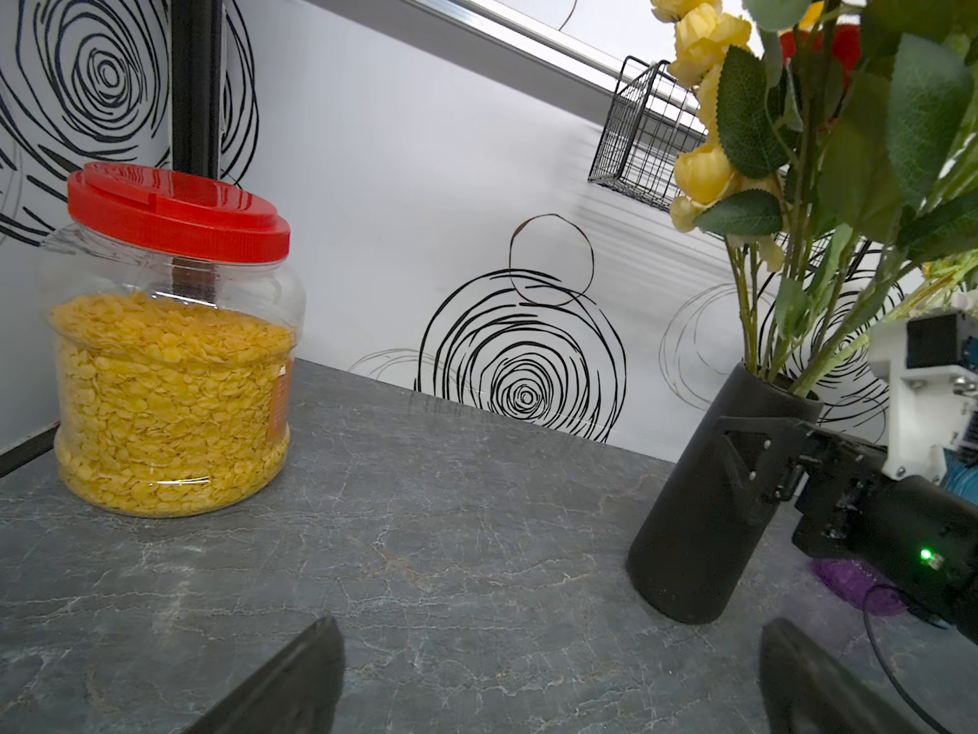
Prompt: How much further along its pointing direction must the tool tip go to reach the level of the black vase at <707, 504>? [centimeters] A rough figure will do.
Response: 21 centimeters

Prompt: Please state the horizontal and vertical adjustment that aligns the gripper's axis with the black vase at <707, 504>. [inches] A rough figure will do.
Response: right: 5 inches / down: 6 inches

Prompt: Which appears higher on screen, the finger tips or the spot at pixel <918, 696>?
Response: the finger tips

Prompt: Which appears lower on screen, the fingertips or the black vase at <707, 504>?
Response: the fingertips

